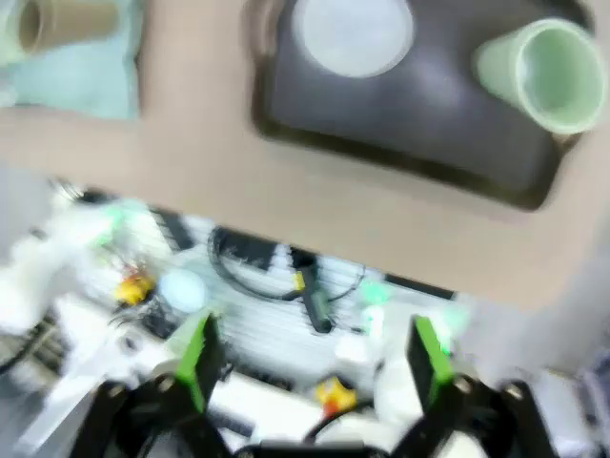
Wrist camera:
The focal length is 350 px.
**Depth estimate for the white bowl seen at [353, 32], please. Use millimetres.**
335 millimeters

**Which of these is closer to the viewer: the spot at [570, 16] or the spot at [100, 304]?**
the spot at [570, 16]

**Can you measure the white bowl seen at [353, 32] to the spot at [247, 282], in millimetres?**
572 millimeters

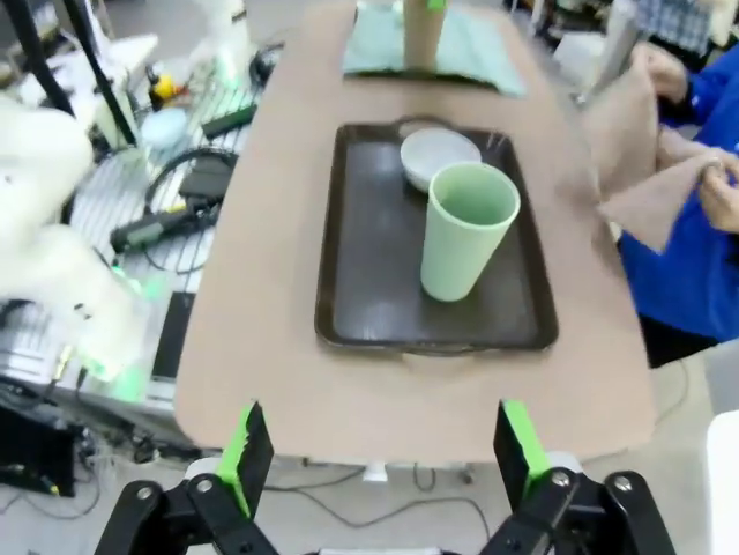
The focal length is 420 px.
**Depth estimate for the spot at [390, 265], please. Use millimetres.**
533 millimeters

**Which of these is closer to the viewer: the spot at [206, 335] or the table seen at [266, 231]?**
the spot at [206, 335]

**Can you measure the spot at [62, 311] to the spot at [282, 160], in millimetres?**
403 millimeters

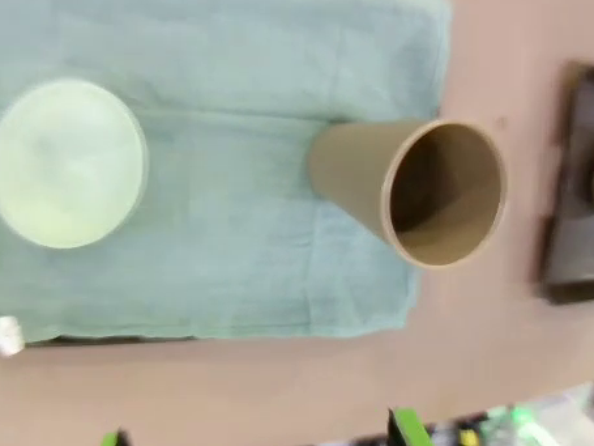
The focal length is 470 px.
**Depth estimate for the spot at [84, 262], please. Use millimetres.**
360 millimeters

**Which of these is closer to the viewer: the bowl seen at [68, 164] or the spot at [445, 440]?**
the bowl seen at [68, 164]

**Can you measure the bowl seen at [68, 164] to the spot at [357, 291], in millimetres?**
272 millimeters

